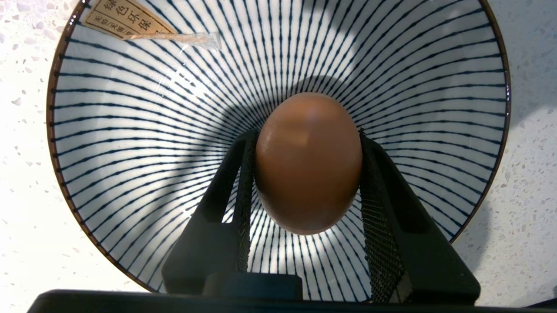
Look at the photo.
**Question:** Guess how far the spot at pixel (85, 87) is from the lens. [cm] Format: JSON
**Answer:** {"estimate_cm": 10.3}

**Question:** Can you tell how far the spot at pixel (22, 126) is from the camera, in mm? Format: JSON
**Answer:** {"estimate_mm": 131}

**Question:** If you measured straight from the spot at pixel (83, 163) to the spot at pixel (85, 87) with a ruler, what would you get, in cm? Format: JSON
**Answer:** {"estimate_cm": 3.1}

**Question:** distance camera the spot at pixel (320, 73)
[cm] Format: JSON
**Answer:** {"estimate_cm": 13.0}

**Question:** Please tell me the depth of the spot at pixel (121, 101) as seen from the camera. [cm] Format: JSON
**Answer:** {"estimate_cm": 11.4}

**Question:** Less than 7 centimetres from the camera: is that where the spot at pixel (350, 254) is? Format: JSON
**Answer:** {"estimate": false}

